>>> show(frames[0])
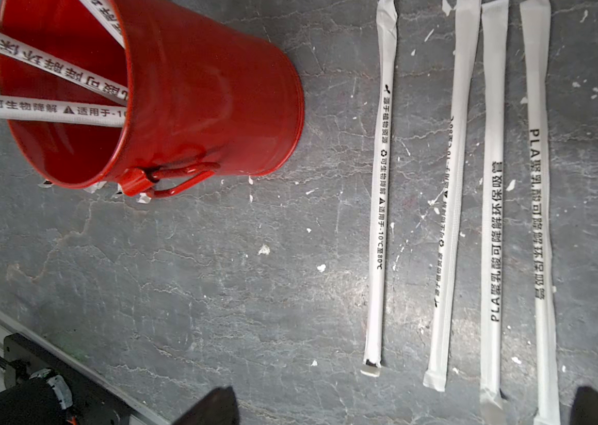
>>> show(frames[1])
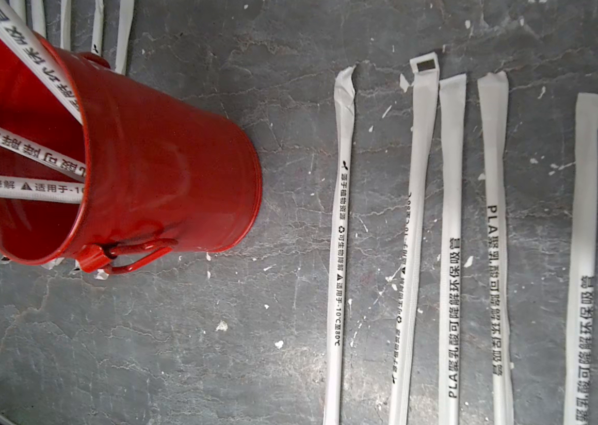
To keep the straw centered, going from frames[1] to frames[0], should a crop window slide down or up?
up
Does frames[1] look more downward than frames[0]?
no
